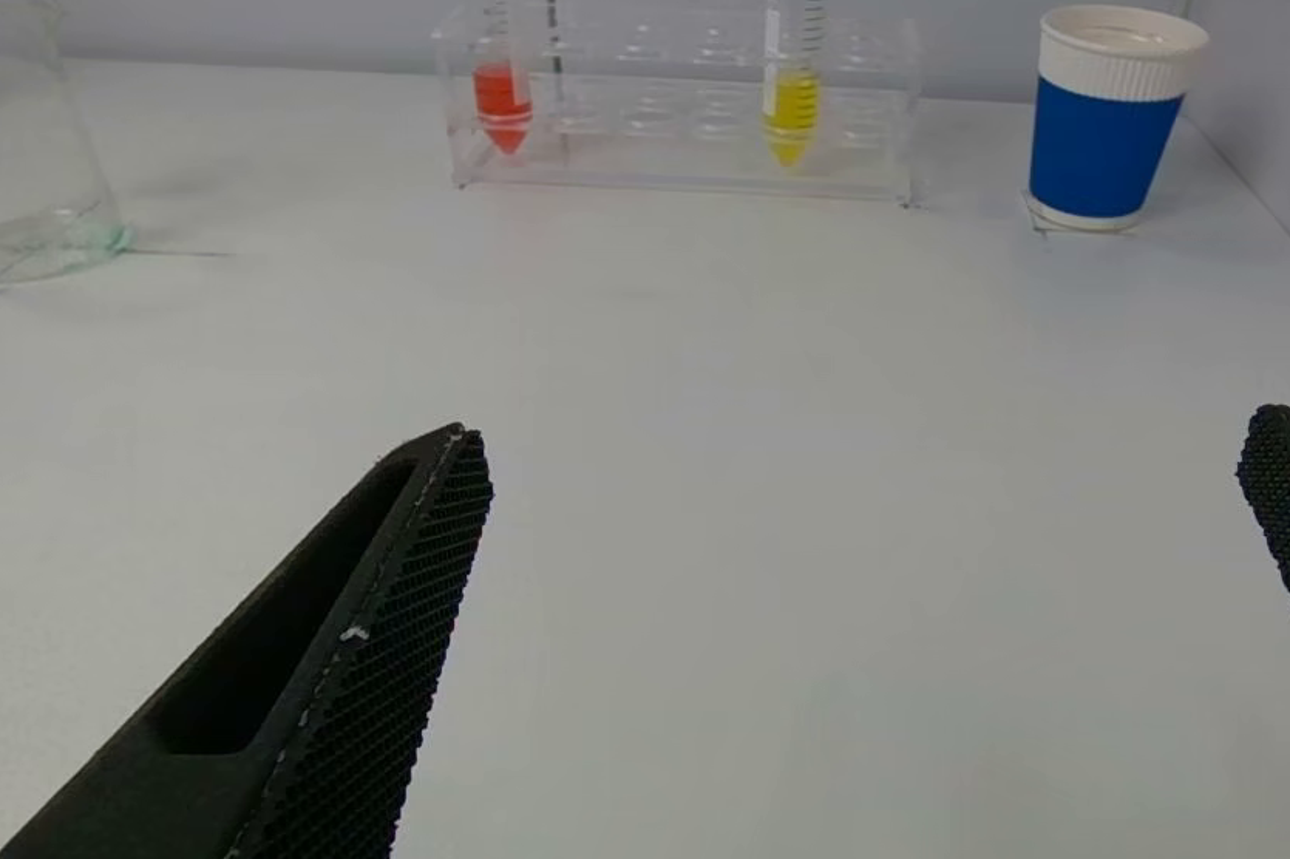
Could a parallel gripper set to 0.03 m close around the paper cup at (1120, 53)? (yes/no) No.
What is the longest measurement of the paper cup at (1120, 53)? 0.110 m.
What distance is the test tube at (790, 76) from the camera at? 0.486 m.
